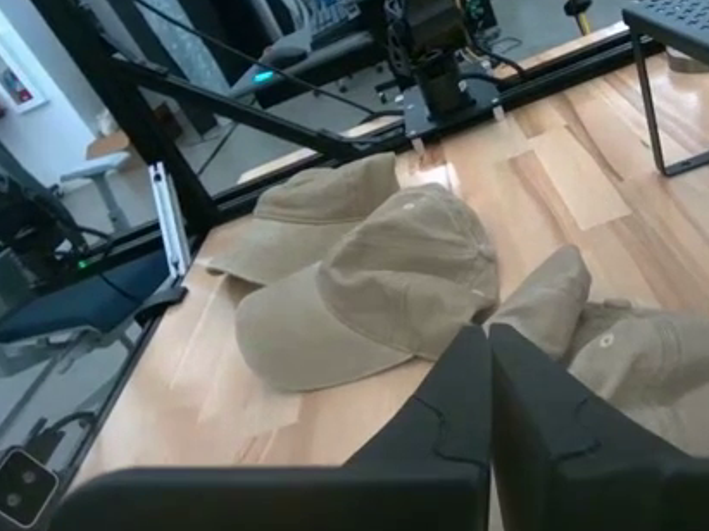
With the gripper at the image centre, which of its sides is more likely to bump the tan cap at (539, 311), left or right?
Right.

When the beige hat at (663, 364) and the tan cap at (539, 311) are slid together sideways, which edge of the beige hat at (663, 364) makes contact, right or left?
Left.

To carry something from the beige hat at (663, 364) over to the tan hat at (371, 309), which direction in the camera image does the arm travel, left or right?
Left.

